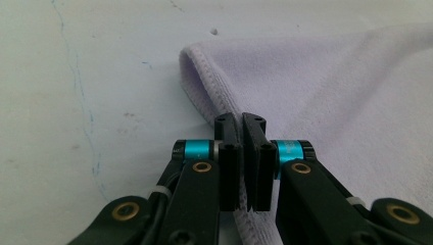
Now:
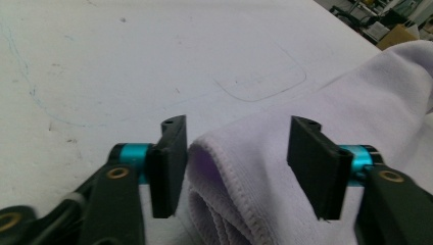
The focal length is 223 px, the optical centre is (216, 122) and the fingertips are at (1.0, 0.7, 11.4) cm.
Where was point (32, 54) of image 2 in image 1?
[100, 96]
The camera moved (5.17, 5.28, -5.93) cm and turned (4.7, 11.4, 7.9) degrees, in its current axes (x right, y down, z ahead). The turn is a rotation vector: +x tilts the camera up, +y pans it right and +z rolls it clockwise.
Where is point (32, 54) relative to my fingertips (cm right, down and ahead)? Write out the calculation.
In image 1: (100, 96)
Lens distortion: small
Corrected for the turn = (100, 96) rotated by (-4.7, -11.4, -7.9) degrees = (35, 134)
Disparity in y = 134 - 54 = 80 px
Pixels from centre = 134 - 122 = 12 px
Depth = (focal length * move down - pixels from centre * move ahead) / disparity = (223 * 5.28 - 12 * (-5.93)) / 80 = (1177.44 - (-71.16)) / 80 = 1248.6 / 80 = 15.6 cm
Right of the camera ≈ -13.1 cm
Down from the camera ≈ -4.8 cm
From the fingertips = (right, down, depth) - fingertips = (-13.1, -4.8, 15.6) - (1.0, 0.7, 11.4) = (-14.1, -5.5, 4.2) cm
Between the fingers? no
